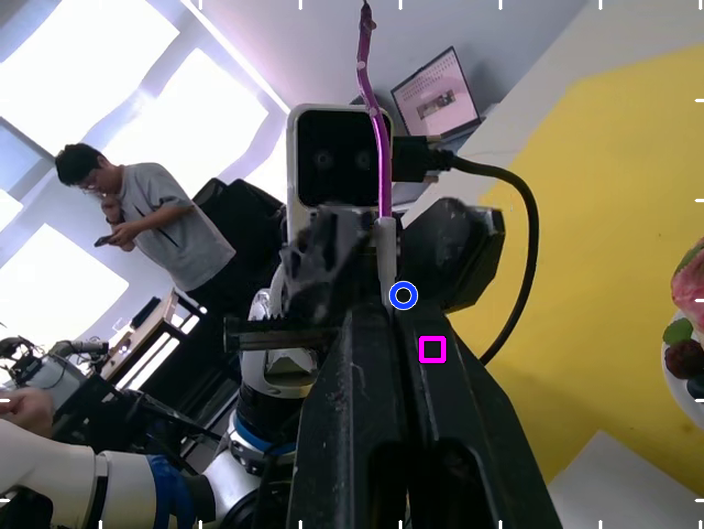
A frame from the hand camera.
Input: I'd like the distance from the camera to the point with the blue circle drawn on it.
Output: 9.1 cm
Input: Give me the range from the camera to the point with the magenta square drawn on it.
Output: 7.1 cm
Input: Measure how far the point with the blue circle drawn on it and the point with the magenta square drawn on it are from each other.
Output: 2.1 cm
